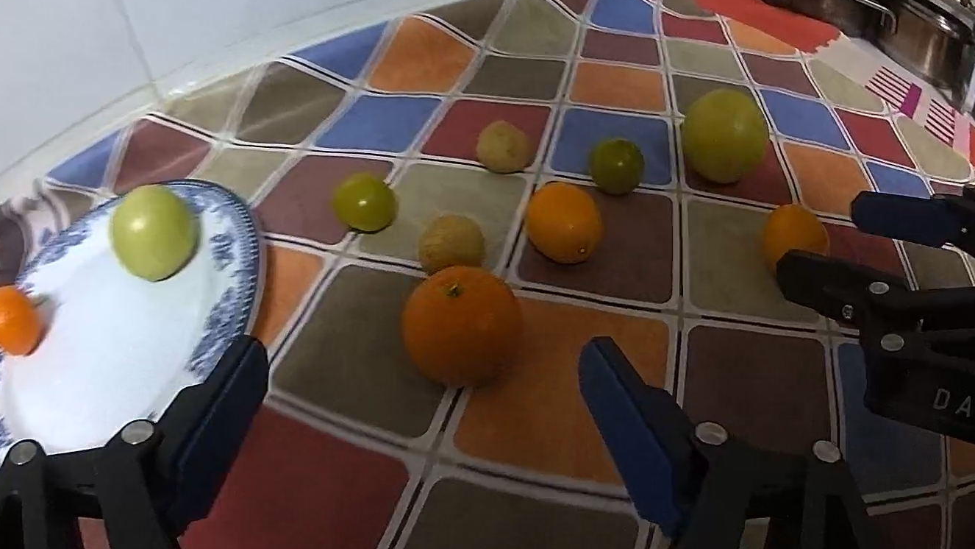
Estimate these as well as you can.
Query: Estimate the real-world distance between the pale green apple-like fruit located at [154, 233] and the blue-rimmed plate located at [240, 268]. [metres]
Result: My estimate is 0.052 metres.
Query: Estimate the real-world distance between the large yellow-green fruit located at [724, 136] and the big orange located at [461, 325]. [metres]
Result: My estimate is 0.158 metres.
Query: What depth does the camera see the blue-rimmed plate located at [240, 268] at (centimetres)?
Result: Depth: 19.4 centimetres.
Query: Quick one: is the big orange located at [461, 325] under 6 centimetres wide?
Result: yes
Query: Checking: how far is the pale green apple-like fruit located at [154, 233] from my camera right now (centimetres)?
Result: Roughly 19.6 centimetres from the viewpoint.
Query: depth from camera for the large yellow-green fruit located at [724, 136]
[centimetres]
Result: Estimated at 18.0 centimetres.
